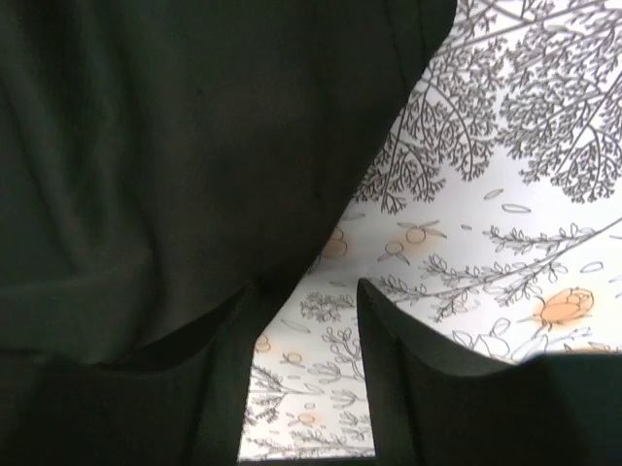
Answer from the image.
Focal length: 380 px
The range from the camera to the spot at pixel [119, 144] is 12.2 cm.
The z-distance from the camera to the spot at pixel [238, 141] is 11.7 cm.
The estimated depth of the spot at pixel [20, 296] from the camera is 16.5 cm.
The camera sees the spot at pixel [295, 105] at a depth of 11.0 cm.
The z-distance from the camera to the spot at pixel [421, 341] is 8.6 cm.
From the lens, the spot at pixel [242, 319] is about 10.8 cm away.
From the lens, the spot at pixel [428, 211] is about 12.8 cm away.
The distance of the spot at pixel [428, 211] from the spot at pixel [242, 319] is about 7.0 cm.
